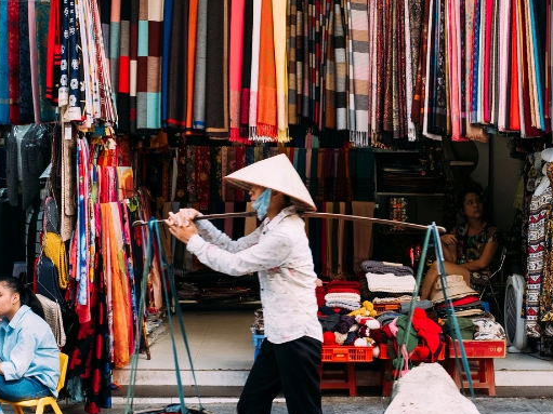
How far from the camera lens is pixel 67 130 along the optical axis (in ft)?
19.6

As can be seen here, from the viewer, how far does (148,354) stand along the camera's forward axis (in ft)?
22.9

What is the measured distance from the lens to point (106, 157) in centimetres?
674

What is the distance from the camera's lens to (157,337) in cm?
780

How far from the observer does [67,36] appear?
19.1 ft

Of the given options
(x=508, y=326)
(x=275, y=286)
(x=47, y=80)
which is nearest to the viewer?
(x=275, y=286)

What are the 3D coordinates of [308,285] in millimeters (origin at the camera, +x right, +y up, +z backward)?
(158, -383, -4515)

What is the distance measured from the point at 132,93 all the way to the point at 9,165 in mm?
2596

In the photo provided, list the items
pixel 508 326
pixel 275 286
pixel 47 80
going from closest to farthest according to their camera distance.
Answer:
pixel 275 286
pixel 47 80
pixel 508 326

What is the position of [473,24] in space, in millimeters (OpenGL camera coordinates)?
(1364, 1266, -6443)

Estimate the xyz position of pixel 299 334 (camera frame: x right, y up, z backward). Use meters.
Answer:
(0.11, -0.60, -4.39)

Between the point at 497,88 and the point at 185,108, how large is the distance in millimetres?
2157

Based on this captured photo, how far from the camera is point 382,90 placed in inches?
256

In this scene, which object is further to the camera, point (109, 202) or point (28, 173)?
point (28, 173)

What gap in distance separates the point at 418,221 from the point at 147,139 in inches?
120

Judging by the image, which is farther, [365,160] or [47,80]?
[365,160]

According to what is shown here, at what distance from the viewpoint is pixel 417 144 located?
27.1 feet

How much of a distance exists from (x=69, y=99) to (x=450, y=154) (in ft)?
15.9

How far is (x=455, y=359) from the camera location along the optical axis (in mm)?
6521

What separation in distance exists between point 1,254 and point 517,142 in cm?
505

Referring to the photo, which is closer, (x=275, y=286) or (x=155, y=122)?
(x=275, y=286)

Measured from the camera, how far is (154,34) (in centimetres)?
643

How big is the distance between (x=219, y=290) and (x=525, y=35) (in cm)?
411
